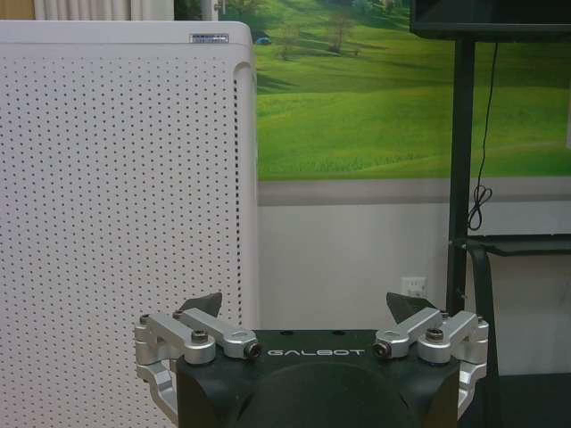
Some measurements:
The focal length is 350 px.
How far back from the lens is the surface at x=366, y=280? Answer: 120.4 centimeters
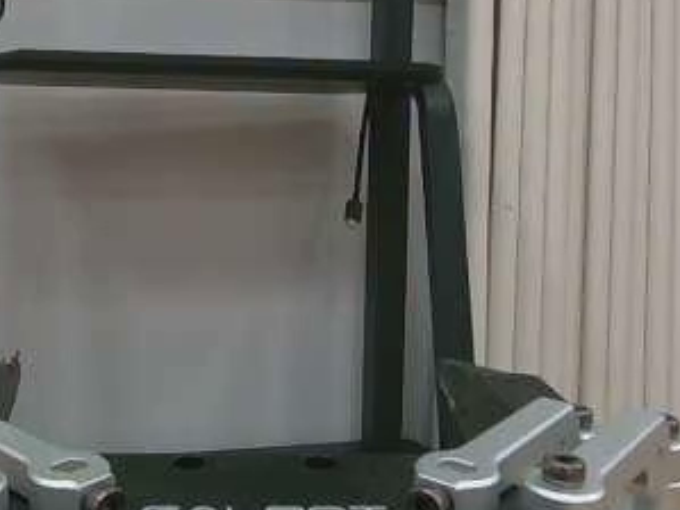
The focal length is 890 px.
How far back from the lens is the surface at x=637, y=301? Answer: 123.5 centimeters
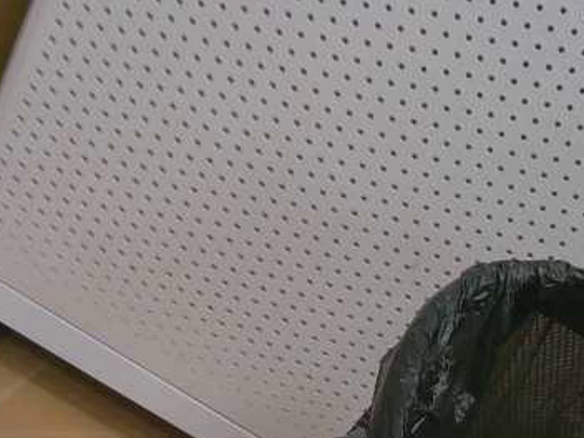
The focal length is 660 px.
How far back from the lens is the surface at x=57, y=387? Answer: 74.6 centimeters
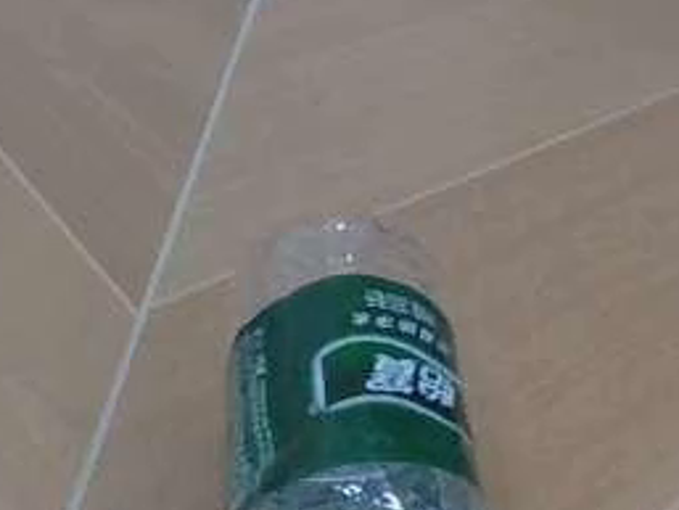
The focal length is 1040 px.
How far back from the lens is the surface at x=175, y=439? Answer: 27.7 centimeters
